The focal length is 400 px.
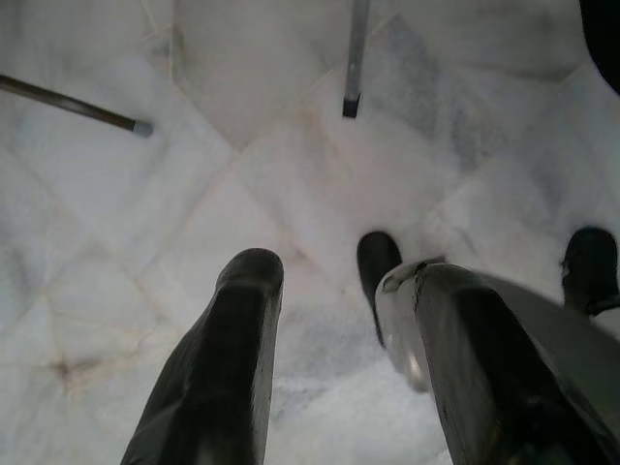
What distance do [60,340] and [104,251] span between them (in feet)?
0.629

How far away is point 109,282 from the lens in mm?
704

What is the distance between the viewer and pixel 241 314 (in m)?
0.068

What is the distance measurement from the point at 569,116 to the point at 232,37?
0.551 metres

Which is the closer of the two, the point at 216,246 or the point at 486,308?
the point at 486,308

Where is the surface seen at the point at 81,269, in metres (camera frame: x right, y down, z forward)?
(-0.417, 0.070, 0.709)

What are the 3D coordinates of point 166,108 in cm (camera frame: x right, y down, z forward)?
(-24.9, -20.9, 67.0)

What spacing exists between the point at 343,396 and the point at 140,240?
44.3 cm

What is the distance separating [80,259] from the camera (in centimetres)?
70.8

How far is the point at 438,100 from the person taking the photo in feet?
2.044

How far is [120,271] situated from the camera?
0.700 metres

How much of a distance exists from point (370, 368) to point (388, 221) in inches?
9.75

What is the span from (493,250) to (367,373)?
0.289 m

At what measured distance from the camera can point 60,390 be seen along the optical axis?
730 mm

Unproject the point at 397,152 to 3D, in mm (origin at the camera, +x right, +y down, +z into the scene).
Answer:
(138, -127, 635)

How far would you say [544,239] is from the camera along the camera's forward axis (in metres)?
0.622

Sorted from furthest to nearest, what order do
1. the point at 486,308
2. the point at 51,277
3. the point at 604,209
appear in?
the point at 51,277
the point at 604,209
the point at 486,308

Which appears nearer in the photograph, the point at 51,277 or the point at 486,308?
the point at 486,308

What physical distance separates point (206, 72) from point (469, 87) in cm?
42.9

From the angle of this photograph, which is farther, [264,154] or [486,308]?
[264,154]

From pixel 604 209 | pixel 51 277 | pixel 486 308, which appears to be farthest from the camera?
pixel 51 277

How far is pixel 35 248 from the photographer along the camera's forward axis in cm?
71.9

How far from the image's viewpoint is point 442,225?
0.636m
